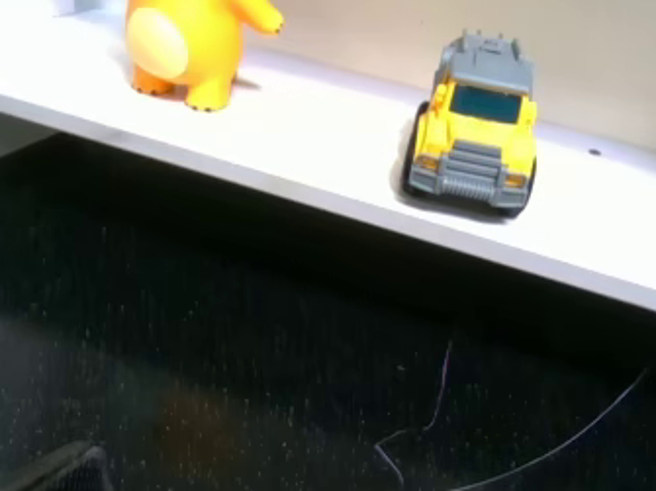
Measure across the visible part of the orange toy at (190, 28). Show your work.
Physical span ~ 8.5 cm
Endpoints: (128, 28), (281, 28)
Apparent span = 281 - 128 = 153 px
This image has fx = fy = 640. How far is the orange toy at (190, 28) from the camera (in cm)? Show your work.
Depth = focal length * physical span / apparent span = 640 * 8.5 / 153 = 35.6 cm
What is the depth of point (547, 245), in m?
0.304
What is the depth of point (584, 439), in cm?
32.9
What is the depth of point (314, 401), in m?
0.322
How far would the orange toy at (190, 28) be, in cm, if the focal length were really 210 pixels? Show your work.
Depth = focal length * physical span / apparent span = 210 * 8.5 / 153 = 11.7 cm
